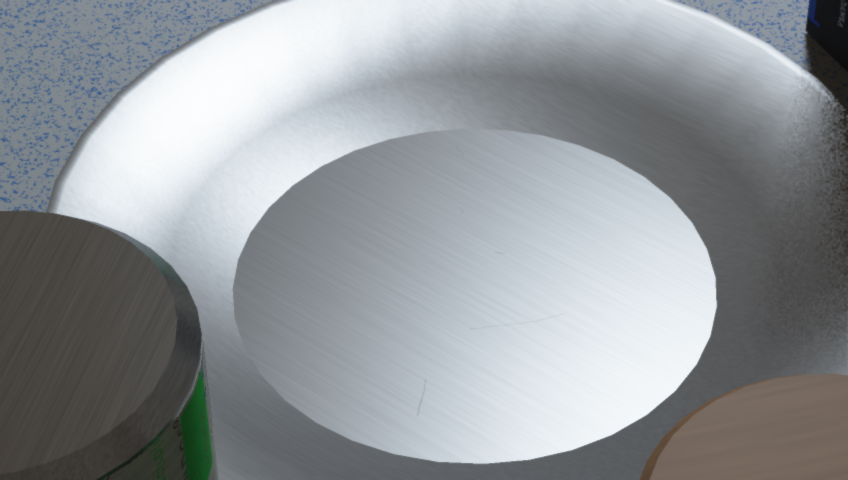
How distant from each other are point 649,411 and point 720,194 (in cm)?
7.6

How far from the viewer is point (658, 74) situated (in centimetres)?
59.6

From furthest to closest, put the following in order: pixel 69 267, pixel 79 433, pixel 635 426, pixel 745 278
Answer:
pixel 745 278
pixel 635 426
pixel 69 267
pixel 79 433

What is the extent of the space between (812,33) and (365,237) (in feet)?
0.49

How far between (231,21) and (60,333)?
0.22 metres

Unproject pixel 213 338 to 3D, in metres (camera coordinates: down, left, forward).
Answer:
(0.024, 0.050, 0.537)

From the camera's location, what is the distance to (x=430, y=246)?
564mm

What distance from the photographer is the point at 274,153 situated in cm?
58.6

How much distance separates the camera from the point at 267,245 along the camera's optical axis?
565 mm

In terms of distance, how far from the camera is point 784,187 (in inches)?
22.20

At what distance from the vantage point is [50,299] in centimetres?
39.9

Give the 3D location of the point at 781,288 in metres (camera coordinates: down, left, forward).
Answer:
(0.012, -0.087, 0.543)

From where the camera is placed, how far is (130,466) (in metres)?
0.38

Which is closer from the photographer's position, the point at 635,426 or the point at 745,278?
the point at 635,426

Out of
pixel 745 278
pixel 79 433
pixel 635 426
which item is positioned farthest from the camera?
pixel 745 278

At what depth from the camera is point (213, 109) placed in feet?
1.92

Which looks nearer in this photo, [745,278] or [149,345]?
[149,345]

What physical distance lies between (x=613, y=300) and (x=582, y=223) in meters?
0.03

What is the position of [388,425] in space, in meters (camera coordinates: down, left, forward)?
(0.043, 0.008, 0.519)

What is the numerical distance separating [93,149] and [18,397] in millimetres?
189

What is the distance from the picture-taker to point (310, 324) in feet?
1.78

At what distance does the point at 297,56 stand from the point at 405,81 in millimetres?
30
